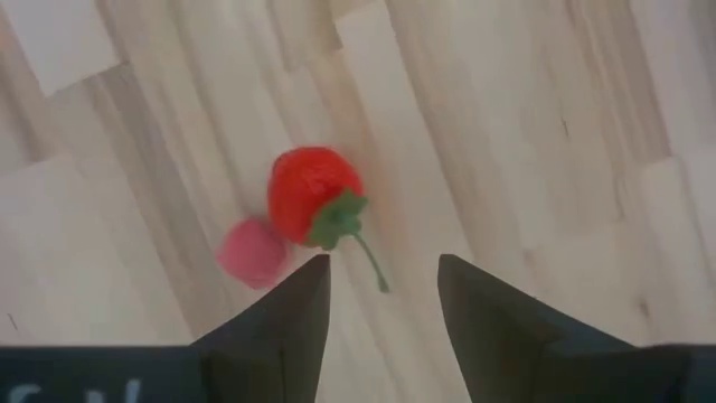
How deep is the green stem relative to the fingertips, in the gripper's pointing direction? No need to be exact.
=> 0.05 m.
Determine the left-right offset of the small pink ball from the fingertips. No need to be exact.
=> Left: 0.06 m.
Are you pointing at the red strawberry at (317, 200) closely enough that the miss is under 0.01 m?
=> No.
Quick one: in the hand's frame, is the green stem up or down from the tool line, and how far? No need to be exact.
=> Down: 0.04 m.
